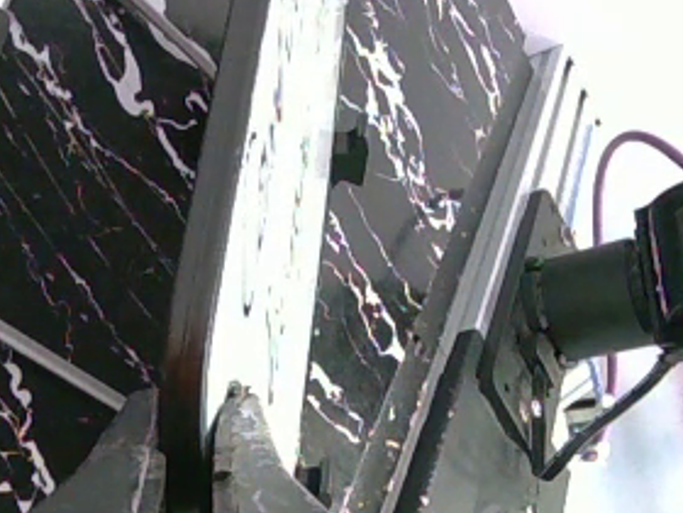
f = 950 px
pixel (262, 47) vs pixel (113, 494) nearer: pixel (113, 494)
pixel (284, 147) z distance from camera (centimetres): 18
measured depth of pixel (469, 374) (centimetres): 49
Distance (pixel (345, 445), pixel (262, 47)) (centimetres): 28
